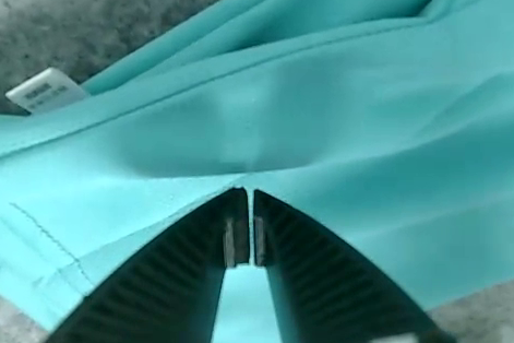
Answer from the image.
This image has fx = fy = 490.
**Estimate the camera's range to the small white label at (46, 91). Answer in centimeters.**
That's 12.6cm.

